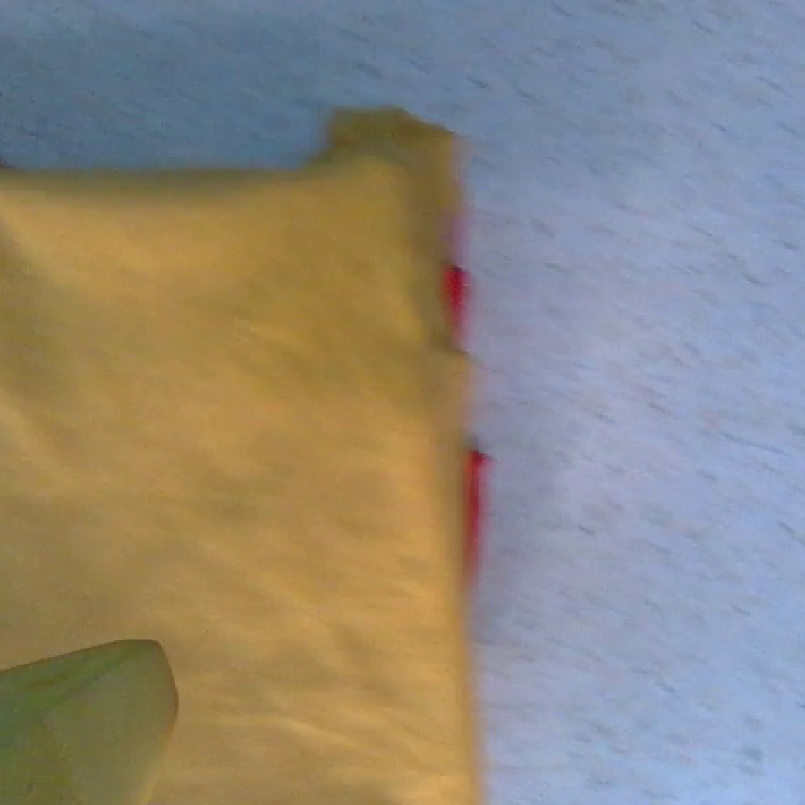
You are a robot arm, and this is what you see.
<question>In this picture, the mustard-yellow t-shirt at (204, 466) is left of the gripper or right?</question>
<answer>left</answer>
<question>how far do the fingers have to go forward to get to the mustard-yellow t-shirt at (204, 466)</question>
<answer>about 82 mm</answer>
